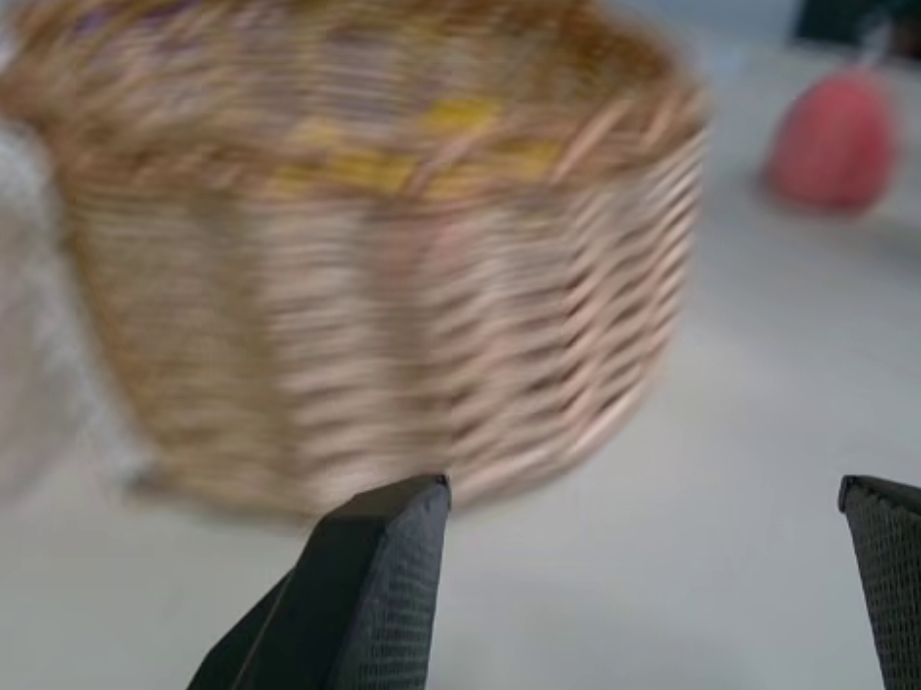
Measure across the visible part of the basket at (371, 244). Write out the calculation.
True size ≈ 15.3 cm
Edges: (69, 244), (689, 244)
Size in pixels = 689 - 69 = 620 px
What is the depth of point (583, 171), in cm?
16.8
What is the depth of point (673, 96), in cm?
19.6
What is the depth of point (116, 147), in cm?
14.4
